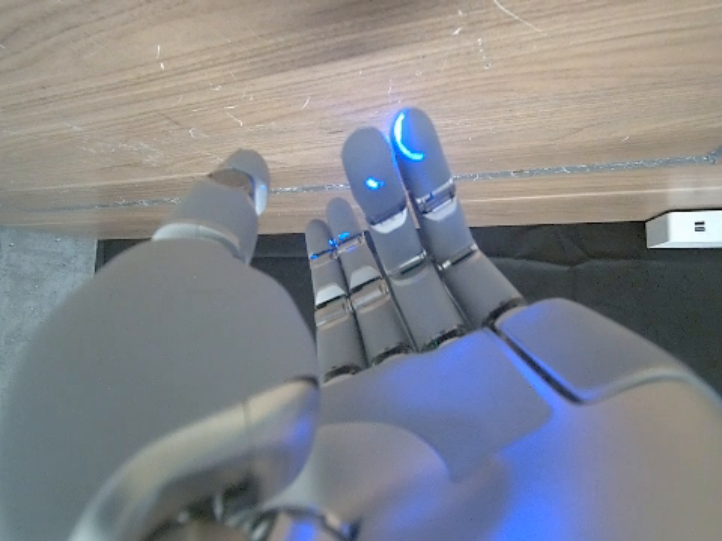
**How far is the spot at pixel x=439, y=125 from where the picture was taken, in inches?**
Approximately 11.3 inches.

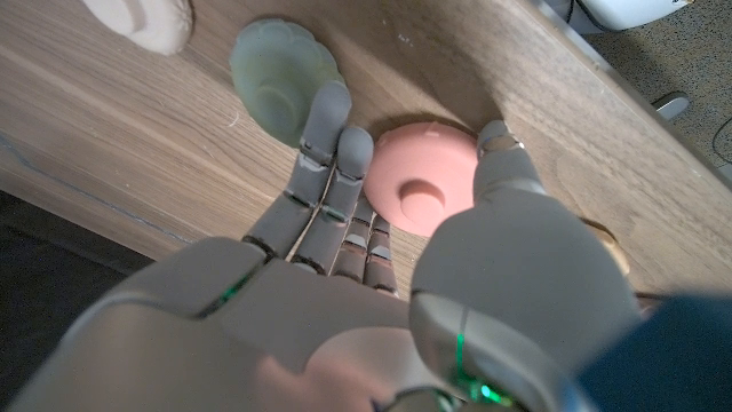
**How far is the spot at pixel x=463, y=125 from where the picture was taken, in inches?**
Approximately 5.2 inches.

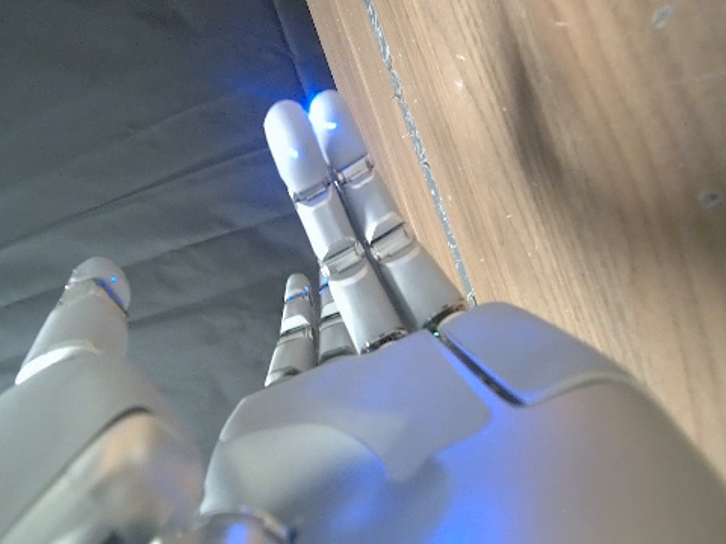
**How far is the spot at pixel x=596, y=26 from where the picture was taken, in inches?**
Approximately 4.5 inches.

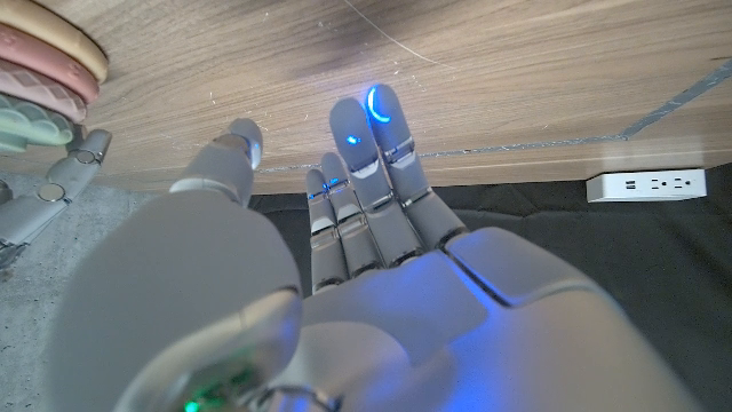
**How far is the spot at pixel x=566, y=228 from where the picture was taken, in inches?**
Approximately 21.8 inches.

